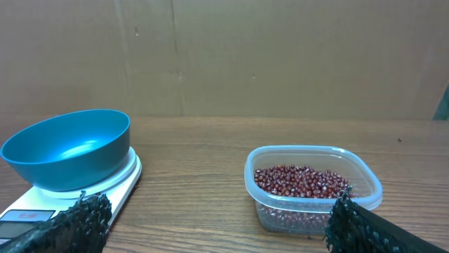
What lateral correction lines the TCP up with the scale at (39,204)? In m, please.
left: 0.258
Is the blue bowl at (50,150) at a distance of less than 0.2 meters from the tips of the gripper fingers?
no
